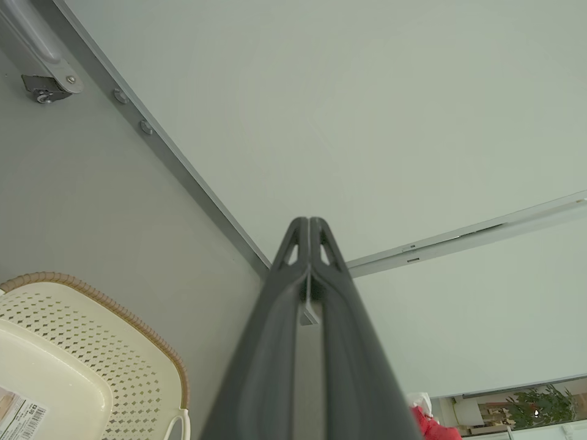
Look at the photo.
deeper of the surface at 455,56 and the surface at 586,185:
the surface at 586,185
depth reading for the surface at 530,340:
101 cm
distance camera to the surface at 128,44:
55 cm
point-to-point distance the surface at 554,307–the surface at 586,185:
46 cm
